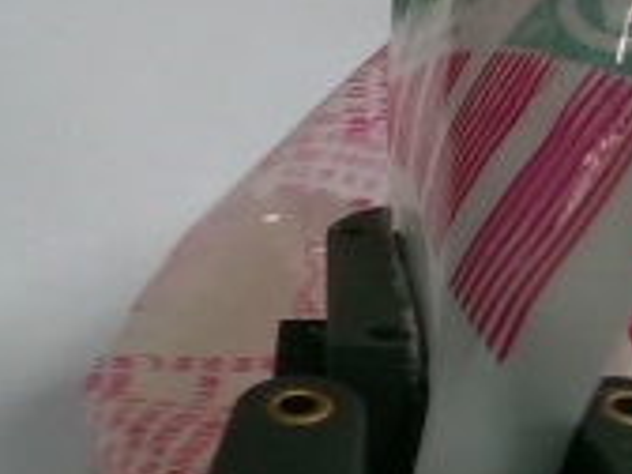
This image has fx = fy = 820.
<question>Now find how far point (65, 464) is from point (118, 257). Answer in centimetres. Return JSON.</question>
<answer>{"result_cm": 7.0}</answer>
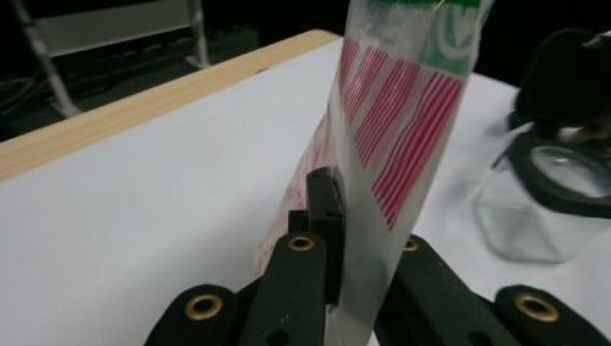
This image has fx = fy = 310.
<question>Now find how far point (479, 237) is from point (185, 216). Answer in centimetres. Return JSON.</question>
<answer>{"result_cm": 26.6}</answer>
